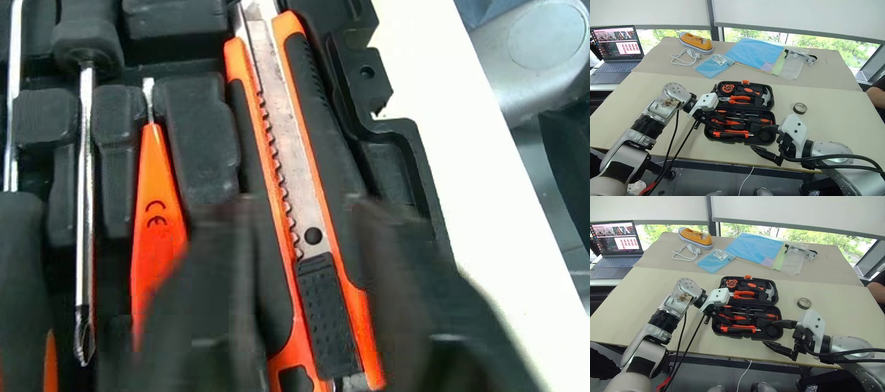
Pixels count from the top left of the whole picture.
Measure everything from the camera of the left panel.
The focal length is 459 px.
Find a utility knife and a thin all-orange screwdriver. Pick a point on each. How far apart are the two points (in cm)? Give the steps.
Utility knife: pixel (295, 174), depth ≈ 14.0 cm
Thin all-orange screwdriver: pixel (157, 220), depth ≈ 12.9 cm
Offset across the image ≈ 4.2 cm
Depth offset = 14.0 − 12.9 = 1.1 cm
Distance = √(offset across the image² + depth offset²) = √(4.2² + 1.1²) = 4.3 cm
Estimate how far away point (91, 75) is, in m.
0.149
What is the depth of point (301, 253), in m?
0.131
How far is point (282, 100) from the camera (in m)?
0.149
